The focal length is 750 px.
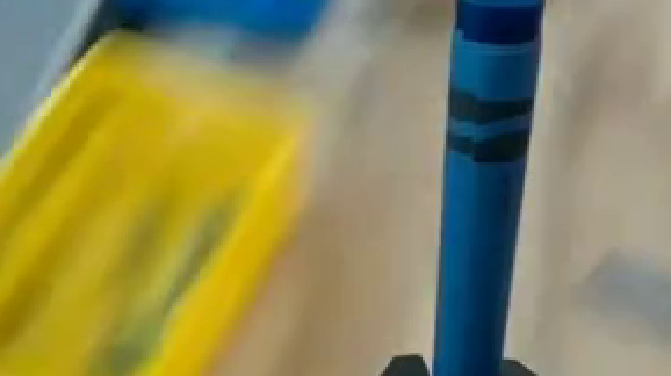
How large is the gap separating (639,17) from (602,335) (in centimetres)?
16.3

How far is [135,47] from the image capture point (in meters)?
0.42

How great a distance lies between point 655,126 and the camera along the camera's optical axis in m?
0.33

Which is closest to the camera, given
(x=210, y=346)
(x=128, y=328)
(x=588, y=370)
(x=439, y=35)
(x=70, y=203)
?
(x=588, y=370)

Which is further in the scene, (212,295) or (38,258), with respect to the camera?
(38,258)

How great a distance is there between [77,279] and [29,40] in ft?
4.85

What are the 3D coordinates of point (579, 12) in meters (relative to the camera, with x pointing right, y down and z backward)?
(0.120, -0.086, -0.370)

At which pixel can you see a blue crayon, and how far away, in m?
[484, 186], 0.075 m

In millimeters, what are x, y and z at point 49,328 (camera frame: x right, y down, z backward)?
(-126, 63, -339)

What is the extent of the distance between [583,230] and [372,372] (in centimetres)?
10.8

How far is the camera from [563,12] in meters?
0.37

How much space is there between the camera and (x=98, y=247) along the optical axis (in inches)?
13.93

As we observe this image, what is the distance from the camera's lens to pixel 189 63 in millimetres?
405

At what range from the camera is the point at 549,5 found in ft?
1.23

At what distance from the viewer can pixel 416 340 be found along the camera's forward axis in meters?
0.31

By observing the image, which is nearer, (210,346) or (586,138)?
(210,346)

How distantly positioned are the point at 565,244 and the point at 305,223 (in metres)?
0.12

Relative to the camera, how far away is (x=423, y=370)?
0.10 metres
